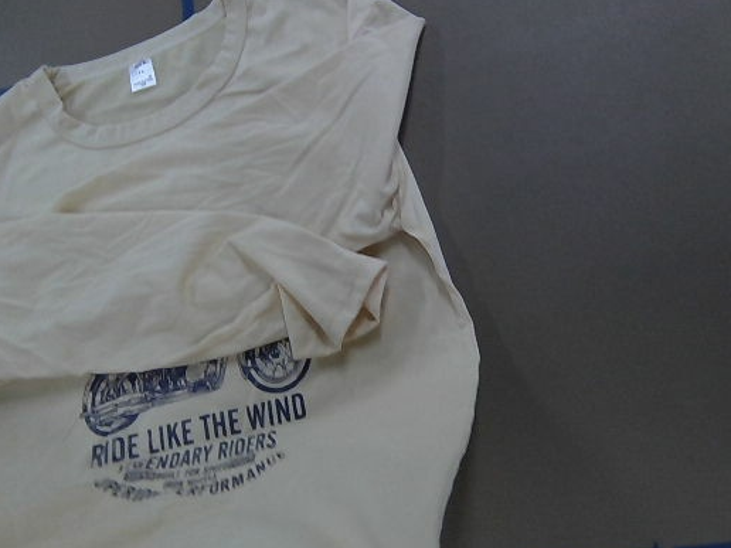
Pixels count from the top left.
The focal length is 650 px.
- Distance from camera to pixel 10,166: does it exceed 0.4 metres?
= yes
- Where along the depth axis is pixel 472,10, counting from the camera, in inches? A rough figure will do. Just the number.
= 18
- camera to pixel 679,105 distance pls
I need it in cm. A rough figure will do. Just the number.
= 40
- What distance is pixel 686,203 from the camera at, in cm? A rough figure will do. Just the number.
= 39
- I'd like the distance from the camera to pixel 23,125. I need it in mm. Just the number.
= 538
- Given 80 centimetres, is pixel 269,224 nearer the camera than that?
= yes
